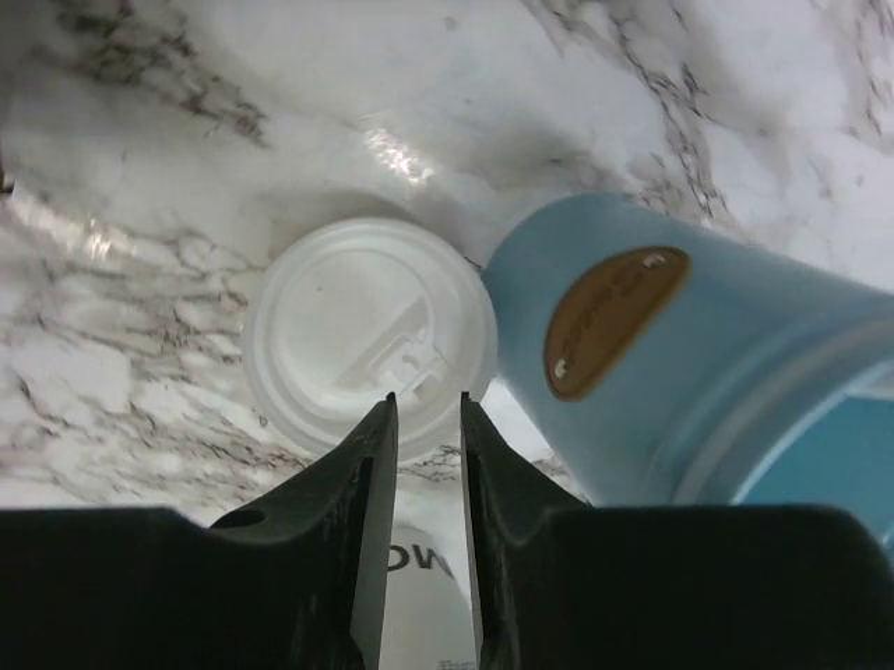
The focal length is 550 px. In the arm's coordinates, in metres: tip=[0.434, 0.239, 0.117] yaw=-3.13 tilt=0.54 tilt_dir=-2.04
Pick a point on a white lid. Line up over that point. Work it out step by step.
White lid: at (370, 310)
Where the gripper would land: (384, 318)
Offset right in the image ≈ -0.005 m
Offset up in the image ≈ 0.004 m
Image right, in the arm's axes = (cos(yaw), sin(yaw)) = (cos(-3.13), sin(-3.13)) = (-1.000, -0.012)
Image up, in the arm's axes = (-sin(yaw), cos(yaw)) = (0.012, -1.000)
Move = offset right × image right + offset up × image up = -0.005 × (-1.000, -0.012) + 0.004 × (0.012, -1.000) = (0.005, -0.004) m
Target = tip + move = (0.434, 0.239) + (0.005, -0.004) = (0.439, 0.235) m
Distance to move = √(0.005² + (-0.004)²) = 0.006 m
Lined up before the move (within 0.02 m)? 0.006 < 0.02, so yes
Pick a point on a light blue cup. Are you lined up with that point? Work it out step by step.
Light blue cup: at (746, 397)
Where the gripper would land: (384, 318)
Offset right in the image ≈ 0.066 m
Offset up in the image ≈ 0.013 m (as if seen from straight overhead; perspective puts the point's pixel below the landing spot)
Image right, in the arm's axes = (cos(yaw), sin(yaw)) = (cos(-3.13), sin(-3.13)) = (-1.000, -0.012)
Image up, in the arm's axes = (-sin(yaw), cos(yaw)) = (0.012, -1.000)
Move = offset right × image right + offset up × image up = 0.066 × (-1.000, -0.012) + 0.013 × (0.012, -1.000) = (-0.066, -0.014) m
Target = tip + move = (0.434, 0.239) + (-0.066, -0.014) = (0.368, 0.225) m
Distance to move = √((-0.066)² + (-0.014)²) = 0.067 m
Lined up (within 0.02 m)? 0.067 ≥ 0.02, so no
